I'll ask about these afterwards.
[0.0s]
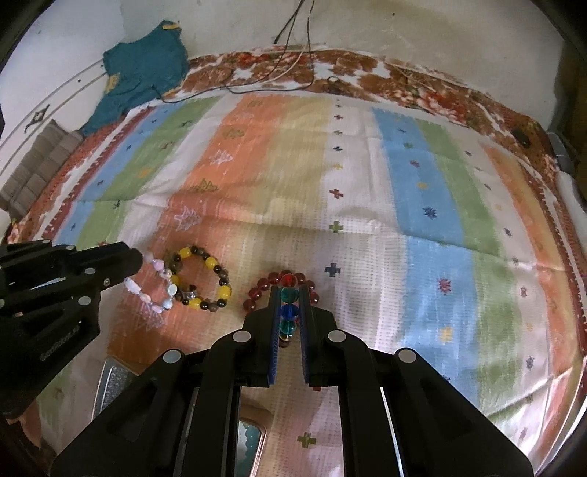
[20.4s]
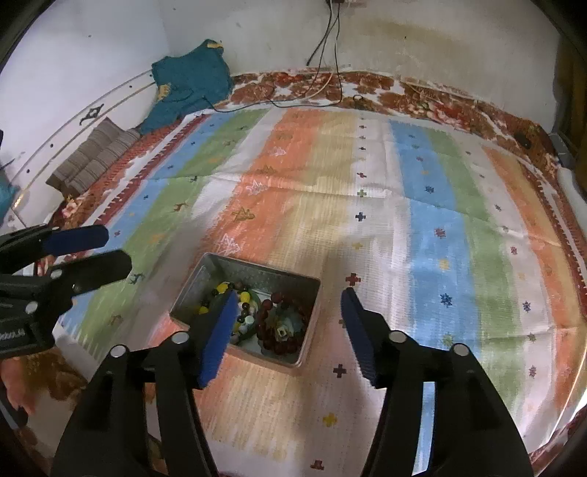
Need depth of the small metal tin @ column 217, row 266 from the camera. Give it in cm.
26.7
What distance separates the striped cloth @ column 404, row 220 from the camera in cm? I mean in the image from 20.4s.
33.0
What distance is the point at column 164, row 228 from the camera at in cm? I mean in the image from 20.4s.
36.4
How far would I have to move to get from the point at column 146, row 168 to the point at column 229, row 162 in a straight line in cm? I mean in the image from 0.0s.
16.8
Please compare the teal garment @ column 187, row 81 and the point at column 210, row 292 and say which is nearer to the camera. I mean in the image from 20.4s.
point at column 210, row 292
